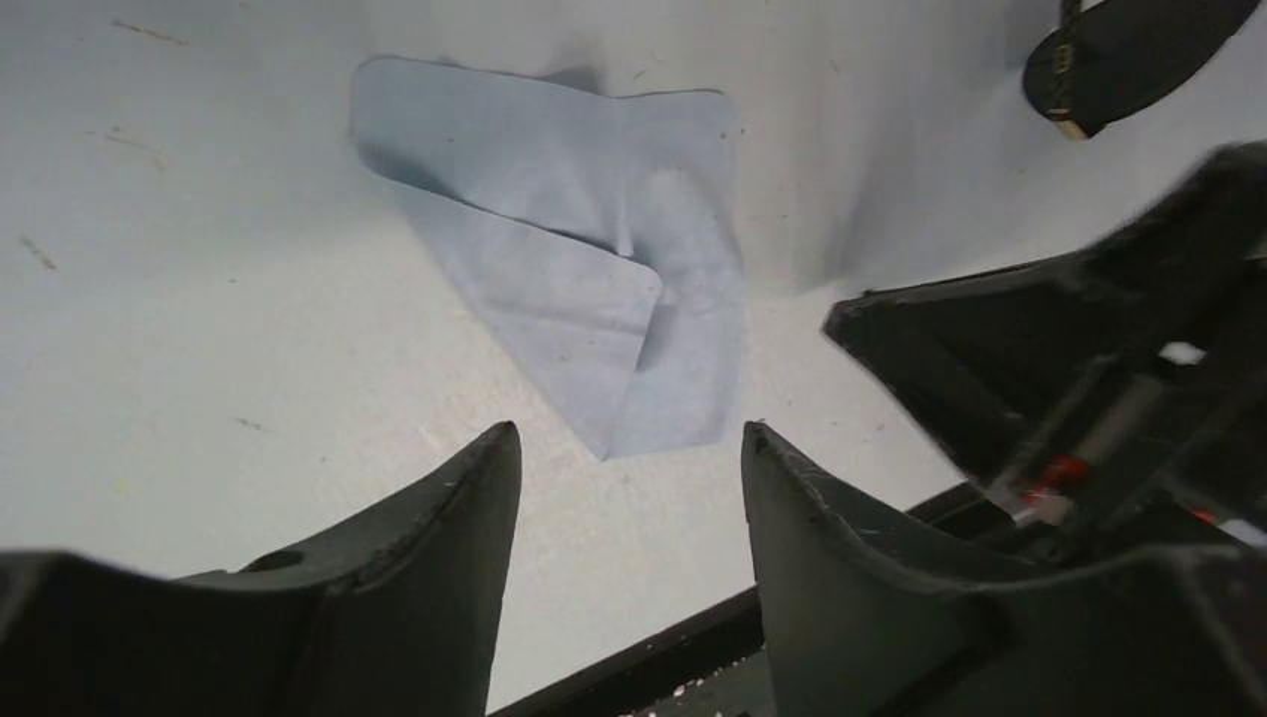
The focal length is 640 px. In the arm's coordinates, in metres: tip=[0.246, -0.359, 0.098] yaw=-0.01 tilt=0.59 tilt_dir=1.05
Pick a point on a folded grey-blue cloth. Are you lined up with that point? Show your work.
Folded grey-blue cloth: at (581, 256)
Spot straight below the gripper: (555, 328)
Gap right in the picture ≈ 0.010 m
Gap up in the picture ≈ 0.025 m
Picture right, in the arm's axes = (cos(yaw), sin(yaw)) = (cos(-0.01), sin(-0.01)) = (1.000, -0.010)
Picture up, in the arm's axes = (-sin(yaw), cos(yaw)) = (0.010, 1.000)
Move = gap right * picture right + gap up * picture up = 0.010 * (1.000, -0.010) + 0.025 * (0.010, 1.000) = (0.010, 0.025) m
New position = tip + move = (0.246, -0.359) + (0.010, 0.025) = (0.256, -0.334) m
Distance to move = sqrt(0.010^2 + 0.025^2) = 0.027 m
Lined up (within 0.02 m)? 0.027 >= 0.02, so no
